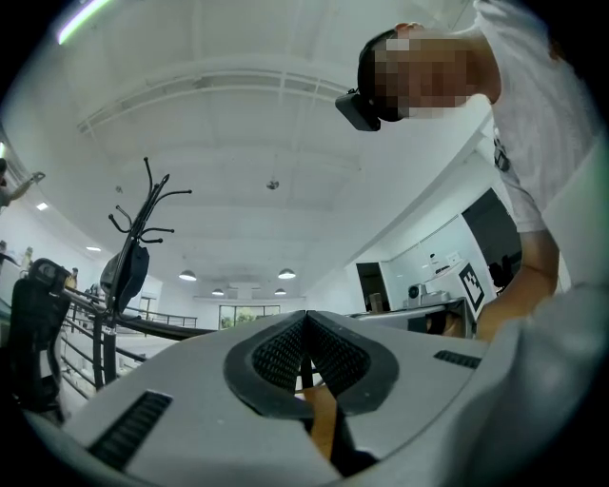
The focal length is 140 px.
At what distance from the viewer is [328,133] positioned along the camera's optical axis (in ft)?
7.382

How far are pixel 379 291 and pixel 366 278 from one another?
590mm

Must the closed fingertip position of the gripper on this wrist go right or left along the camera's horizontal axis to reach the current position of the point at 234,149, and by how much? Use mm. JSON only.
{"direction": "left", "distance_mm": 1321}

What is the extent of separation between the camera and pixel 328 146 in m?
2.470

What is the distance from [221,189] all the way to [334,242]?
10.764ft

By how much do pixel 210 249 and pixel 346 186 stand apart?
481.8 centimetres

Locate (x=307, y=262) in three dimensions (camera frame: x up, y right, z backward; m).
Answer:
(-0.804, 0.144, -6.106)

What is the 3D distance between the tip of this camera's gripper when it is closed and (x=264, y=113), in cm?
283.9

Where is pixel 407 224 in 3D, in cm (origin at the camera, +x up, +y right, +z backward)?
(57.8, 293.9, -357.9)

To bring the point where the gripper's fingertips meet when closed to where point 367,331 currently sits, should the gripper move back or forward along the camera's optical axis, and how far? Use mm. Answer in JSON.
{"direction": "back", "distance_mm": 38}

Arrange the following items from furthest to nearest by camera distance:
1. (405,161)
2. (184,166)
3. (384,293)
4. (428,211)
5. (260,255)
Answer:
(260,255), (384,293), (428,211), (184,166), (405,161)

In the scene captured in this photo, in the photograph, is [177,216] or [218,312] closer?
[177,216]

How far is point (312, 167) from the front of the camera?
2.881m

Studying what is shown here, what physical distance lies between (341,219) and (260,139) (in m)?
2.663

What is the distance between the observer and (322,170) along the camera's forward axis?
2973 mm

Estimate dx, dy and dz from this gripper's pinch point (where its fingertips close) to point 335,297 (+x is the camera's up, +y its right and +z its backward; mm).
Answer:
(-1747, 1040, -4554)

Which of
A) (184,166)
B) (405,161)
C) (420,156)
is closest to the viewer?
(420,156)

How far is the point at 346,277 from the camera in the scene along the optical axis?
164.39 inches

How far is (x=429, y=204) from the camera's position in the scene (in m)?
2.850

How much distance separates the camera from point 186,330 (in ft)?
1.775

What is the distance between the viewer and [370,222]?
9.075 ft

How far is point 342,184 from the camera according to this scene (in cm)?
335.5

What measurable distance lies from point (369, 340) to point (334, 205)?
421.0 cm

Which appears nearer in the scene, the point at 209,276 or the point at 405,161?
the point at 405,161

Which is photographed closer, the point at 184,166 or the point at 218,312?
the point at 184,166

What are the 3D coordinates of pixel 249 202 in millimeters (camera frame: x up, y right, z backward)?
(1091, -1411, -3515)

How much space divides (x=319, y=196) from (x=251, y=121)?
231.7cm
